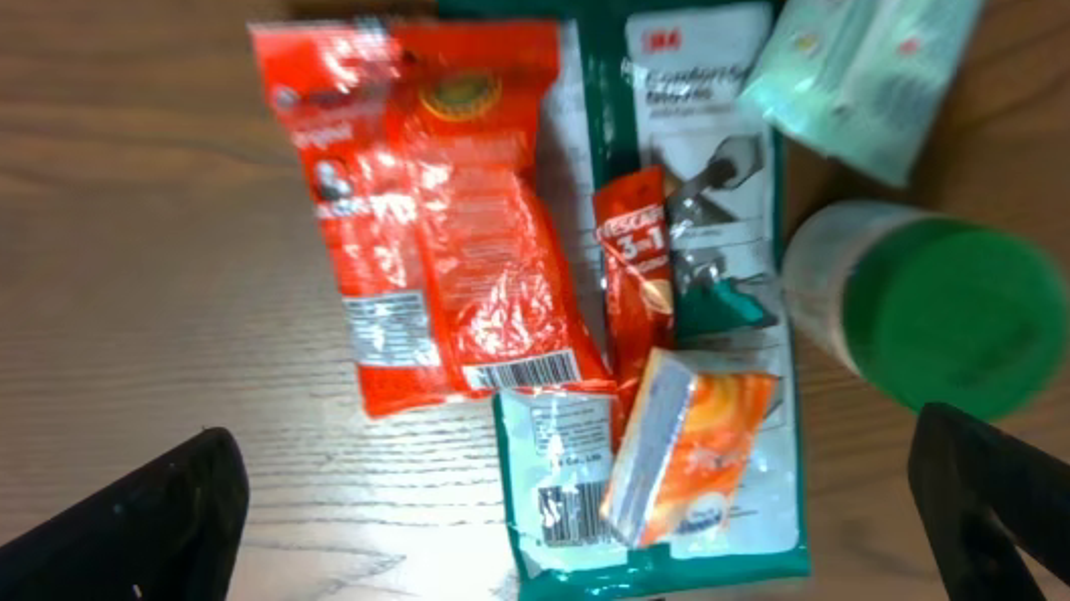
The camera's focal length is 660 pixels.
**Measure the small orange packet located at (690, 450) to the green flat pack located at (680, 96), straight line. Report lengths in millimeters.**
About 137mm, straight-line.

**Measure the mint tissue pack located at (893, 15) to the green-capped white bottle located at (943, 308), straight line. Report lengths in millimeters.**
About 115mm, straight-line.

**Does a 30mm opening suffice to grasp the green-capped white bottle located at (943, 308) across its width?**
no

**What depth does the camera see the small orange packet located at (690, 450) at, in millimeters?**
244mm, roughly.

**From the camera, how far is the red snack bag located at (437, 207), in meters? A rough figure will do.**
0.24m or so.

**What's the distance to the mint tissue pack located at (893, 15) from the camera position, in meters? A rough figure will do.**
Approximately 0.25m.

